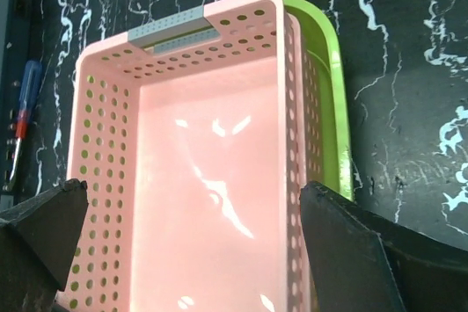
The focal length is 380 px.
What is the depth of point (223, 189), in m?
0.365
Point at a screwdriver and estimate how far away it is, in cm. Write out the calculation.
Position in the image: (34, 69)
Opposite edges: (8, 191), (35, 61)
Span in pixels = sqrt((35 - 8)**2 + (191 - 61)**2) = 133 px
True span ~ 19.9 cm
Distance from the camera = focal length * true span / span in pixels = 380 * 19.9 / 133 = 56.9 cm
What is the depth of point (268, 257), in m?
0.333
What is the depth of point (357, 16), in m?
0.365
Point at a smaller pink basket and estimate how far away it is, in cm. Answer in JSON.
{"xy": [194, 141], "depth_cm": 38.9}
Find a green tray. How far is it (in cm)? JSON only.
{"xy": [311, 26], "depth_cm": 30.8}
